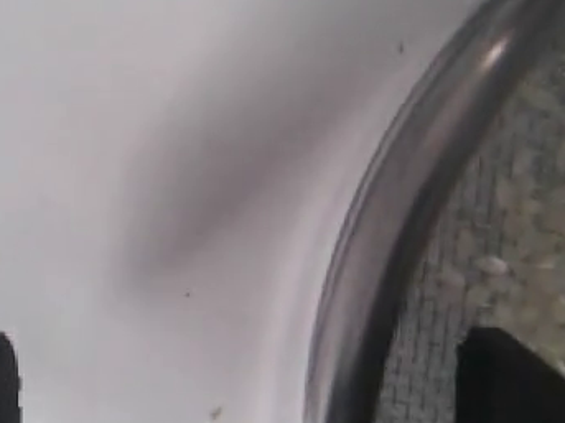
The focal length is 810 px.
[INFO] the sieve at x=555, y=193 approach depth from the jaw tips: 2.2 cm
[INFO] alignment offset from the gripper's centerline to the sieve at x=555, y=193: 5.2 cm right, then 2.2 cm up
